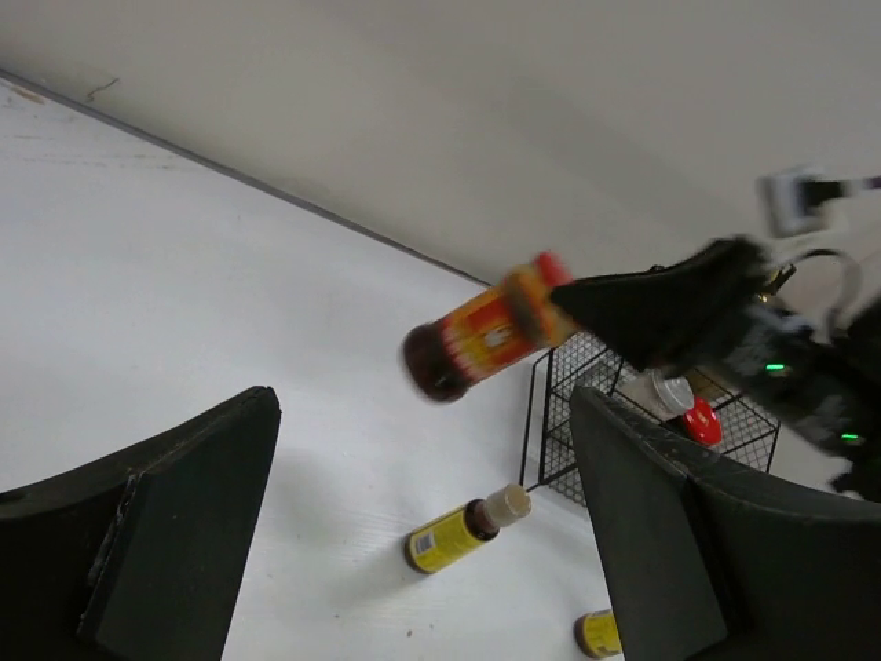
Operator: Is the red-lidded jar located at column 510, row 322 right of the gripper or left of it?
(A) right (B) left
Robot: A
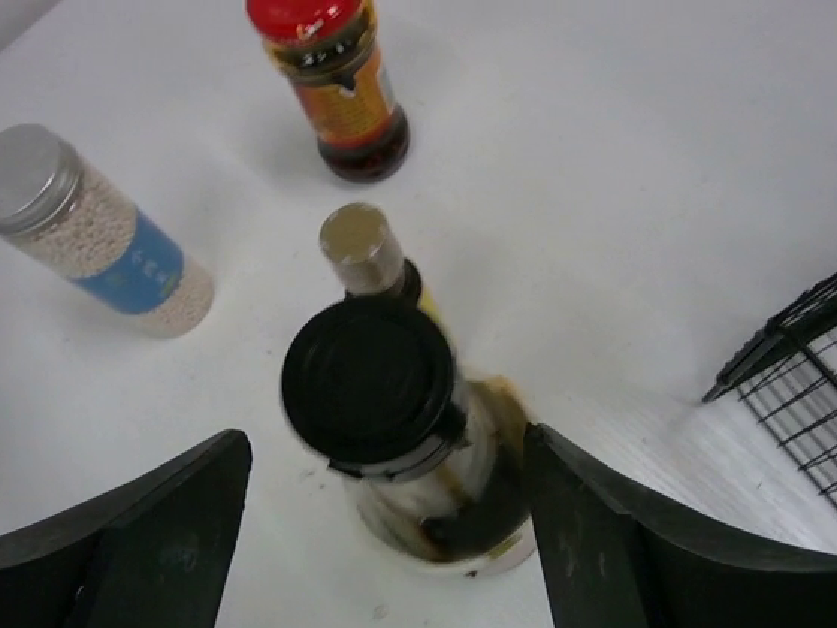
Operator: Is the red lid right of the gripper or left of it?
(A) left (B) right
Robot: A
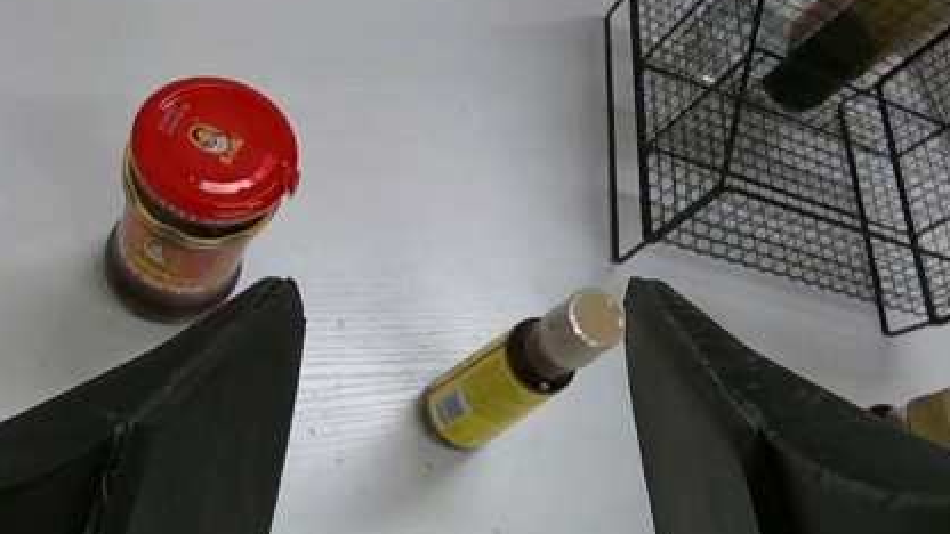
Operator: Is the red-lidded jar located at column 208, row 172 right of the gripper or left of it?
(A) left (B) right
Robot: A
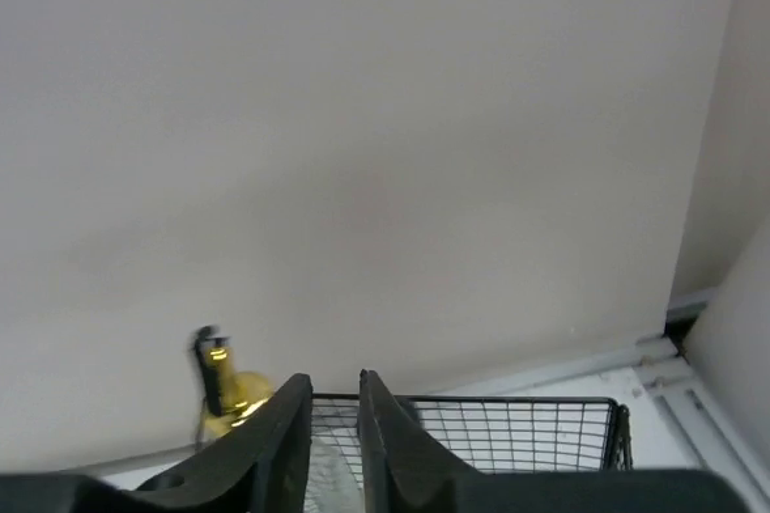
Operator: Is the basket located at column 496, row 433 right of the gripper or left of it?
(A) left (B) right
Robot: B
